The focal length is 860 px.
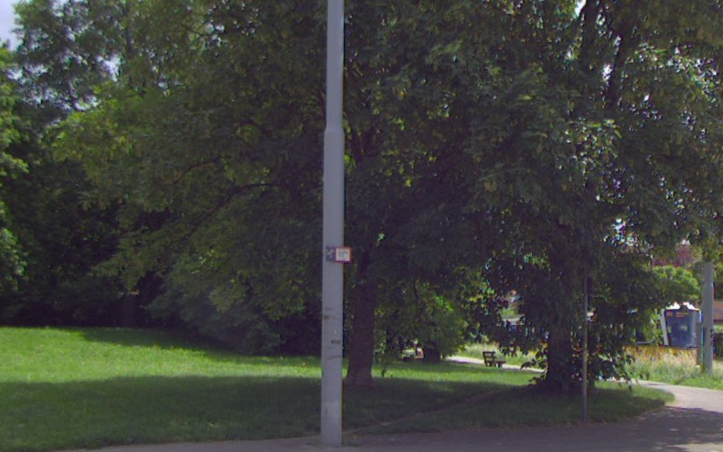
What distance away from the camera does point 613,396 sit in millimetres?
18048

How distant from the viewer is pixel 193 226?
62.8ft

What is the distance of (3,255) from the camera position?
36.2 metres

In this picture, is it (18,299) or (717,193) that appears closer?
(717,193)

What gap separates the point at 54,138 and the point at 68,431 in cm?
807

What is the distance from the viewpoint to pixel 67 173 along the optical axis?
3934cm

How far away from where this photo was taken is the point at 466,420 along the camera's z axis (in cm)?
1446

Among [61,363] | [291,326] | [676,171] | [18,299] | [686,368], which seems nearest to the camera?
[676,171]

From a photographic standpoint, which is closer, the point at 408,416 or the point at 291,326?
the point at 408,416

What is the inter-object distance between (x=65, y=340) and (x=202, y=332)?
8923 mm

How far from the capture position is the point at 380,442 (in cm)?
1172

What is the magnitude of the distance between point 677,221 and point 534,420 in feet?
13.5

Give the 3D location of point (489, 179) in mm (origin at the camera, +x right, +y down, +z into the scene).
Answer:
(1797, -614, 12178)

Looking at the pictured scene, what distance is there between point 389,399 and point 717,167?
7103 mm

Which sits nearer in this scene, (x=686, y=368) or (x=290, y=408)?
(x=290, y=408)

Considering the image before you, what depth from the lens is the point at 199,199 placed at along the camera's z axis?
1926cm

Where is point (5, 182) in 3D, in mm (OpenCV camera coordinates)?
(-15286, -1684, 38281)

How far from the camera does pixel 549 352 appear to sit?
18.7m

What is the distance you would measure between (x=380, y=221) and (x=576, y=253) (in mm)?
3689

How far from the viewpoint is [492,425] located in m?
13.9

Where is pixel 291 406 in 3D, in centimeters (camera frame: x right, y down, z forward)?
(-125, 306, 1509)

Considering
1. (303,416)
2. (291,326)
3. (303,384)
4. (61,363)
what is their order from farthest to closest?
(291,326), (61,363), (303,384), (303,416)

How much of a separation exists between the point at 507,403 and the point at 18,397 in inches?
347
